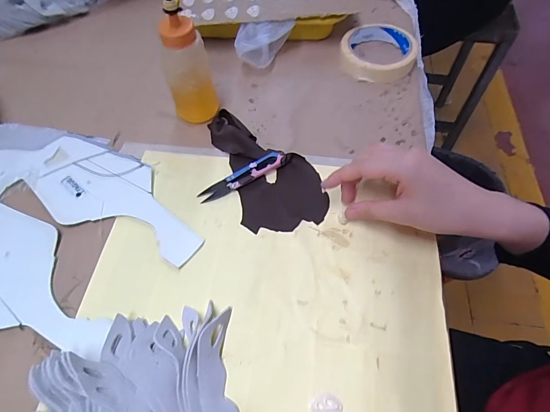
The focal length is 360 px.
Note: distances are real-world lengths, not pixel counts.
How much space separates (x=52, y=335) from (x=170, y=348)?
0.109 meters

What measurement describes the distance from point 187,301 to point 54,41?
1.489ft

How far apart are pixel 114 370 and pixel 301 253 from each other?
7.00 inches

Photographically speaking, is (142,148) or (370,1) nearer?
(142,148)

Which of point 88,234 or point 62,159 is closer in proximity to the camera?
point 88,234

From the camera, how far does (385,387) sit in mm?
277

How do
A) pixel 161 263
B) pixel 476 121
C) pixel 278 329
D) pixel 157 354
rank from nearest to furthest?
pixel 157 354, pixel 278 329, pixel 161 263, pixel 476 121

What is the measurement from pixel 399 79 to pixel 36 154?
1.445 feet

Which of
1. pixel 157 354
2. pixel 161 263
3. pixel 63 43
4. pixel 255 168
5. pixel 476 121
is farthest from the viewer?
pixel 476 121

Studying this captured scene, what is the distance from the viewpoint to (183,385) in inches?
10.28

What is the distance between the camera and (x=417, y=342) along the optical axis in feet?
0.957

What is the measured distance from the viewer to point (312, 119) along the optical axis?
425mm

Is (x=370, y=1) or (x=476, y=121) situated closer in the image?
(x=370, y=1)

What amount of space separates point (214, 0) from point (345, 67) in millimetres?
204

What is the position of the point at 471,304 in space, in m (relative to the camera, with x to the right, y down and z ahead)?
(0.565, 0.281, 1.024)

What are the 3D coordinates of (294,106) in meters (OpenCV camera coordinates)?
(0.024, -0.123, 0.439)

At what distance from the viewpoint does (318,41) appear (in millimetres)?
502

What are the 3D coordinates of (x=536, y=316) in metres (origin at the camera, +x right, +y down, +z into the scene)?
(0.724, 0.306, 0.987)

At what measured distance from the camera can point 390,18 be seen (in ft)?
1.757

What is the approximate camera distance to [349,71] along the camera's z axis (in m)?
0.460

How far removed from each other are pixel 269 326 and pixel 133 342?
0.108m

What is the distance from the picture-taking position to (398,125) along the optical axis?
16.42 inches

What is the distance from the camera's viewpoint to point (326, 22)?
1.524 ft
